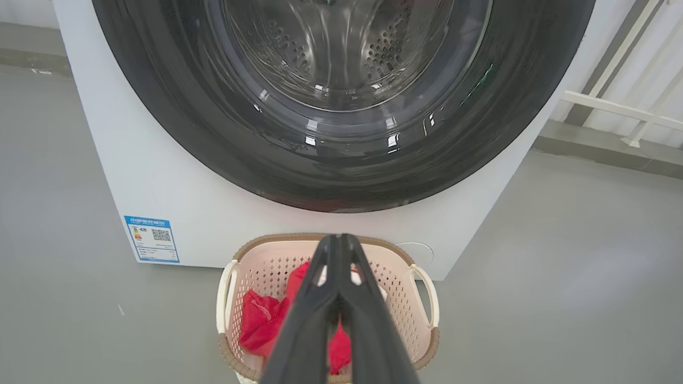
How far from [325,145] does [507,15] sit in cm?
26.4

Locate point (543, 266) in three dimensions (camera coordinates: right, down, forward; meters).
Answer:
(0.577, 0.213, 0.851)

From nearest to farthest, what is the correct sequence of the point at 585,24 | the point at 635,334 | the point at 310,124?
the point at 585,24 → the point at 310,124 → the point at 635,334

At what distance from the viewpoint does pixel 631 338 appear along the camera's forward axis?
72.2cm

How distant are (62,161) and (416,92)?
0.768 metres

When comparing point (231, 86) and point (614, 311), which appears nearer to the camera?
point (231, 86)

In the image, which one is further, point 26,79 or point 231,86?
point 26,79

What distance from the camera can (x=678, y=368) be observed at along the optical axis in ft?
2.221

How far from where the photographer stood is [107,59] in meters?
0.338

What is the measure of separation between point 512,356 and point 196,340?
598 millimetres

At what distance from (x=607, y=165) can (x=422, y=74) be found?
5.400 feet

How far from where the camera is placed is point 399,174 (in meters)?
0.448

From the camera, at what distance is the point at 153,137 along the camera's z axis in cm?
39.9

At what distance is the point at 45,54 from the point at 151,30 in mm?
1024

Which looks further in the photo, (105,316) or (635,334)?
(635,334)

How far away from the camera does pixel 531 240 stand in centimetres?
93.0

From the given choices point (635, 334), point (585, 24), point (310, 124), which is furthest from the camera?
point (635, 334)

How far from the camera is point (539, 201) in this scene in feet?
3.659

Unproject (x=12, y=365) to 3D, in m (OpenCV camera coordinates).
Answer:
(-0.440, 0.230, 0.384)

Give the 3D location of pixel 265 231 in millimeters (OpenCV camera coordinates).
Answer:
(-125, 66, 518)

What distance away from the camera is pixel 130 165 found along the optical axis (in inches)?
16.56

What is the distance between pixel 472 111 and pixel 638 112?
4.990ft

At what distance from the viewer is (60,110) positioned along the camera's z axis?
823 mm
